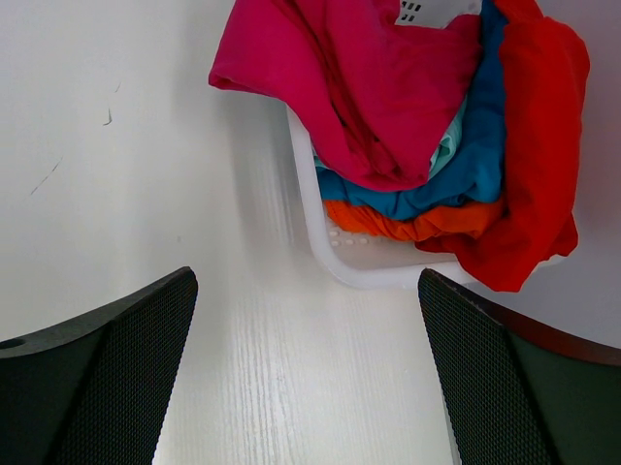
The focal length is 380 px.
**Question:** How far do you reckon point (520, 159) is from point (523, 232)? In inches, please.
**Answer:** I get 2.0 in.

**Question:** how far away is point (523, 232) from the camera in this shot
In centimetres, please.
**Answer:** I'd estimate 25.2 cm.

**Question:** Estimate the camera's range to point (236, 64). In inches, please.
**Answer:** 9.4 in or so.

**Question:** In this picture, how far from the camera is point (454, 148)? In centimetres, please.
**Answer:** 30.2 cm or so.

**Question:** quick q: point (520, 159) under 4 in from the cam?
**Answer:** no

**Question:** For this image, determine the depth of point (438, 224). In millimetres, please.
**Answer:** Point (438, 224) sits about 311 mm away.

